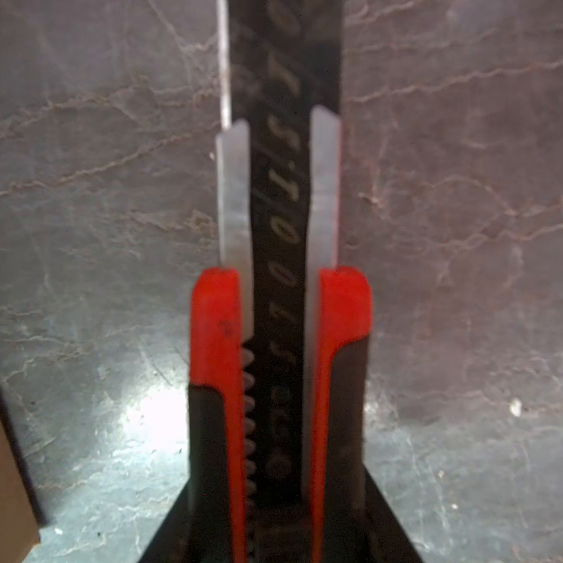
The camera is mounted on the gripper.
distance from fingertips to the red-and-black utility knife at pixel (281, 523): 3.2 cm.
